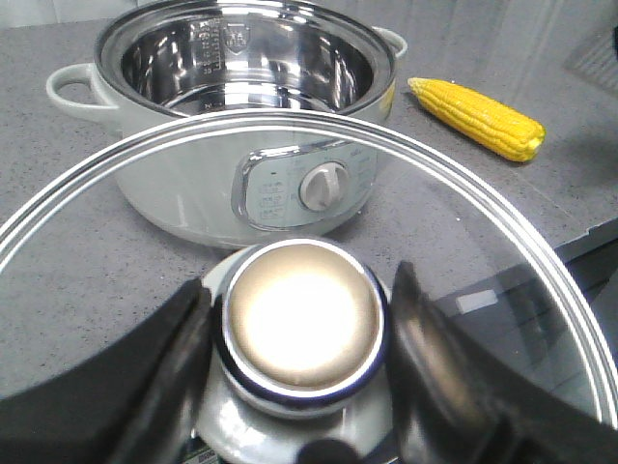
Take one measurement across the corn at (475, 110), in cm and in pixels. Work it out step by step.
True size ≈ 4.7 cm
Edges: (464, 133), (483, 95)
Apparent size = sqrt((483 - 464)^2 + (133 - 95)^2) = 42 px
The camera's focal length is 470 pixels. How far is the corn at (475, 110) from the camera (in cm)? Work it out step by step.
Depth = focal length * true size / apparent size = 470 * 4.7 / 42 = 52.6 cm
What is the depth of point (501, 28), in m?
0.84
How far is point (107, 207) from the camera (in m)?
0.43
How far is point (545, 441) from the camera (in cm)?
6.2
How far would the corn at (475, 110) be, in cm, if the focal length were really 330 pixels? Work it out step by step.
Depth = focal length * true size / apparent size = 330 * 4.7 / 42 = 36.9 cm
